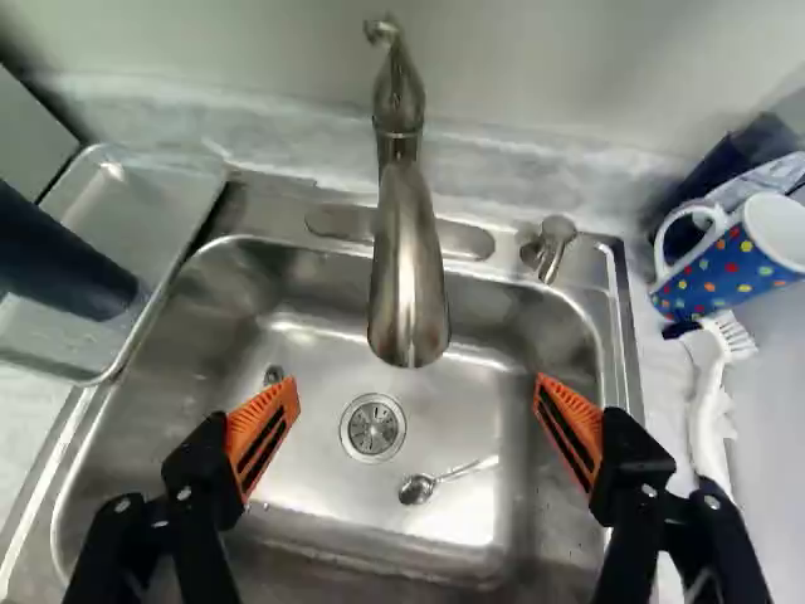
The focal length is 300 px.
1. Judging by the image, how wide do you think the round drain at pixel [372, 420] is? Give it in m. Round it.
Roughly 0.11 metres.
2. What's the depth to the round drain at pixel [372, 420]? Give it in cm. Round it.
I'd estimate 52 centimetres.
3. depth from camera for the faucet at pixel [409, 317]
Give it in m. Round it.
The camera is 0.16 metres from the faucet at pixel [409, 317].
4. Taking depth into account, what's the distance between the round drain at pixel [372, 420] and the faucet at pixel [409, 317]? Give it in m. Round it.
Roughly 0.41 metres.
